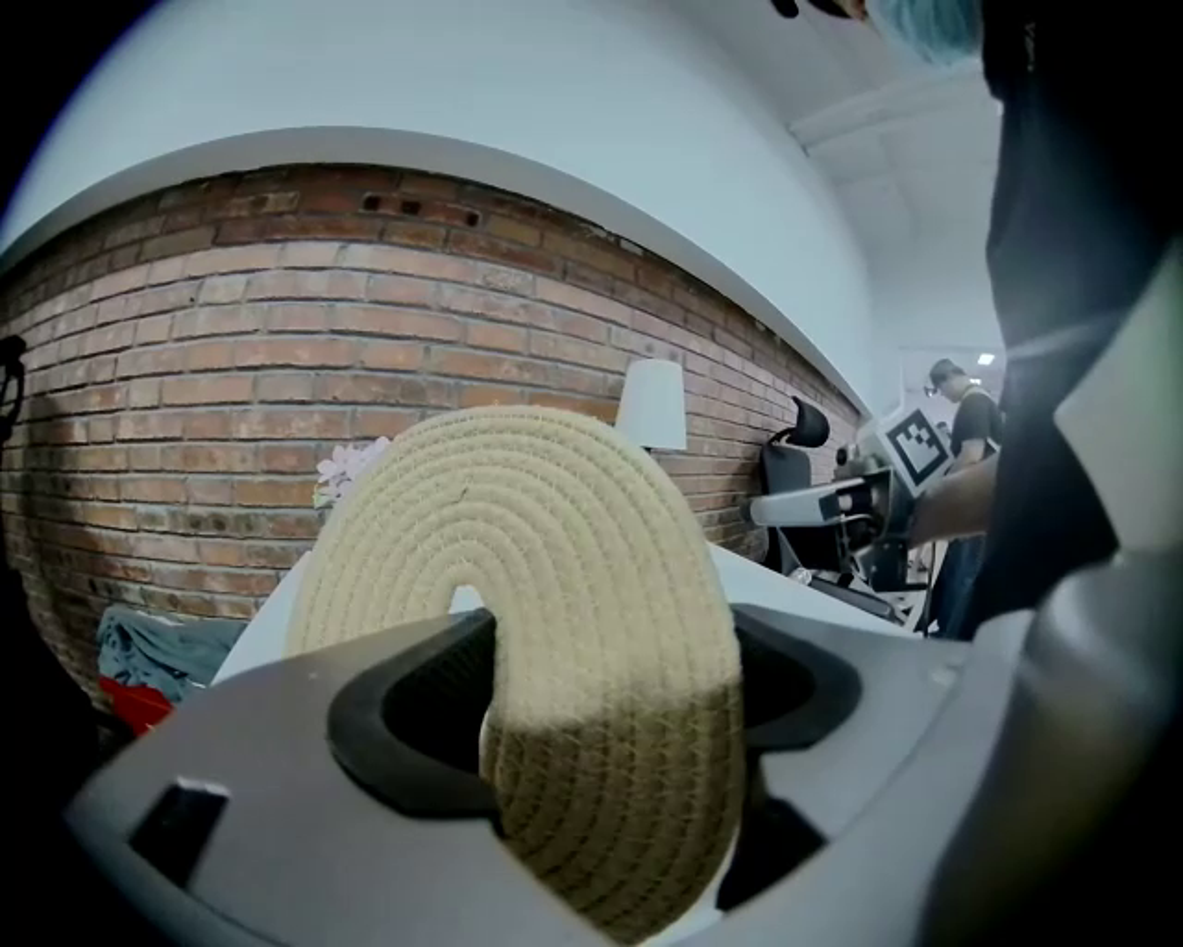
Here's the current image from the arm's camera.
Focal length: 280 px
**Question:** Judging by the image, how wide do you think the lamp at <651, 415> is? Answer in cm. Tell me briefly.
**Answer:** About 13.3 cm, judging by the image.

**Question:** Depth to the lamp at <651, 415>, please. Answer in cm. Tell me briefly.
**Answer:** 53.1 cm.

